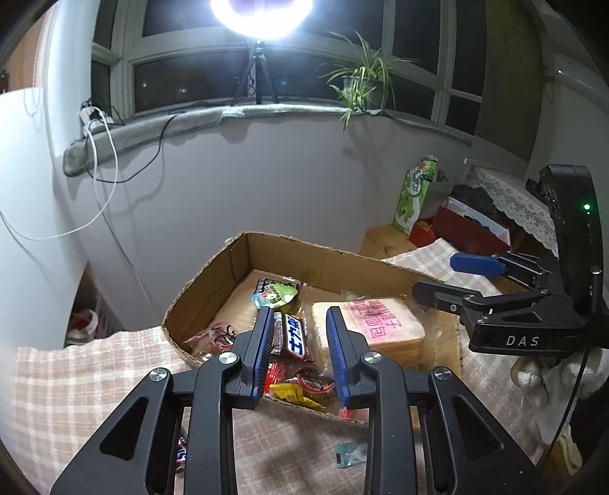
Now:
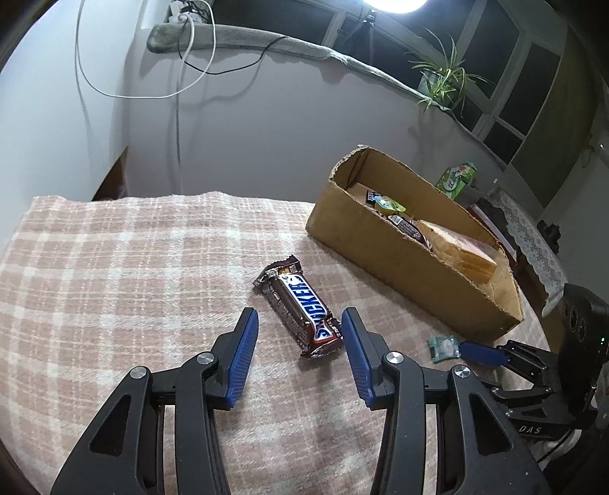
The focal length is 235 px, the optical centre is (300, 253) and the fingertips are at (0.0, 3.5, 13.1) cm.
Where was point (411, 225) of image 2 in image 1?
[292, 323]
